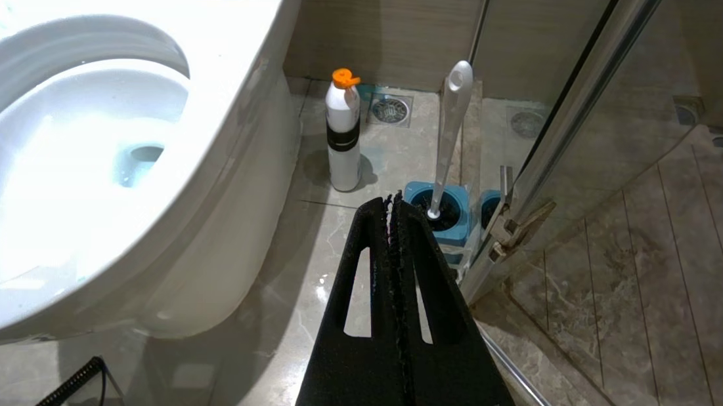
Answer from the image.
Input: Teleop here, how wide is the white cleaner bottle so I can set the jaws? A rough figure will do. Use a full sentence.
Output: The width across the white cleaner bottle works out to 6cm.
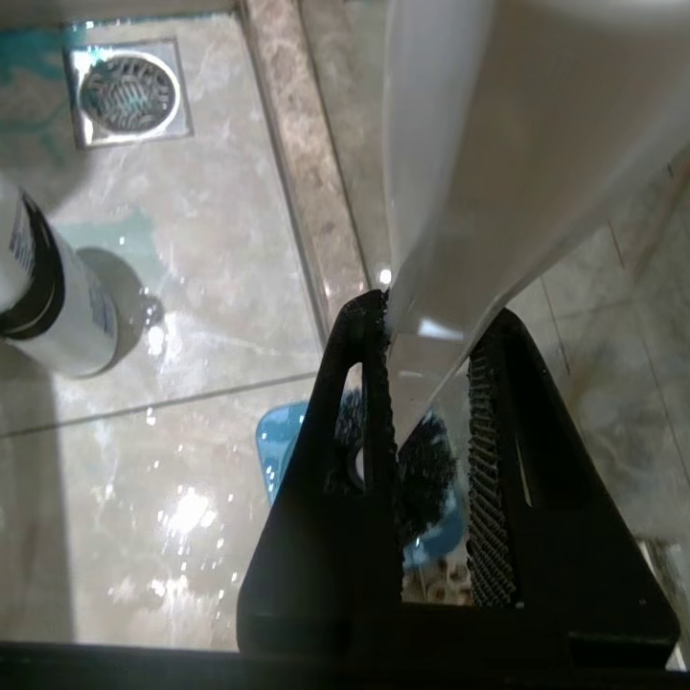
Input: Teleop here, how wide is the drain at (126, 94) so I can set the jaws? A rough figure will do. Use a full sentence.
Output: The width across the drain at (126, 94) works out to 9cm.
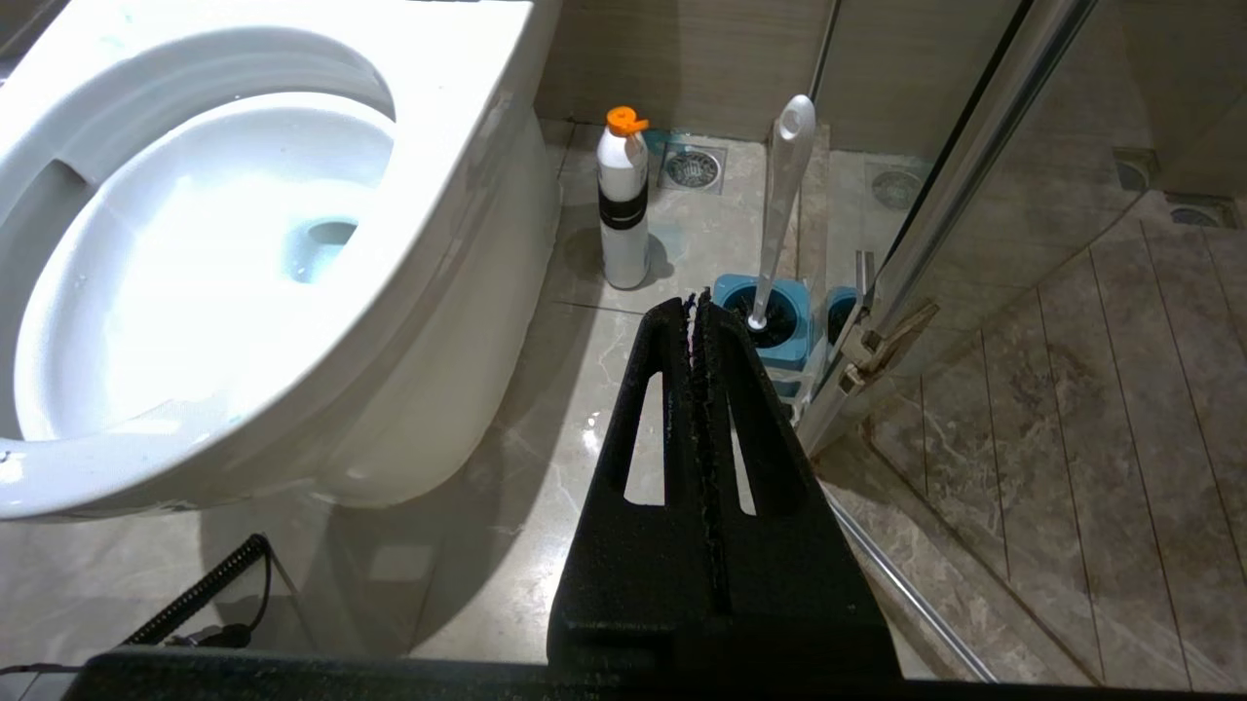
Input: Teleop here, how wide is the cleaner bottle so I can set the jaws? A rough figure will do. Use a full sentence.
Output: The width across the cleaner bottle works out to 6cm.
